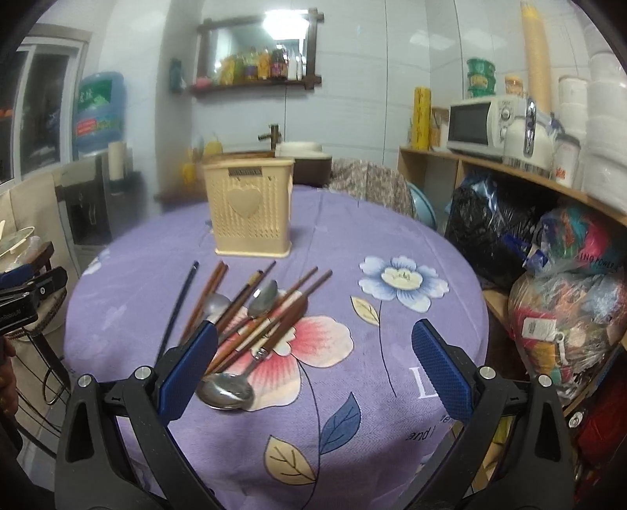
Operator: The spot at [170, 147] or the spot at [235, 203], which one's closer? Reply in plain English.
Robot: The spot at [235, 203] is nearer the lens.
Operator: Find the distance between the spot at [499, 223] and the camera. Reply in plain English.
Robot: Roughly 56.3 centimeters from the viewpoint.
Operator: What's the straight distance from the spot at [363, 69] over to the spot at [170, 337]? Reply in plain English.
Robot: Looks like 152.3 centimeters.
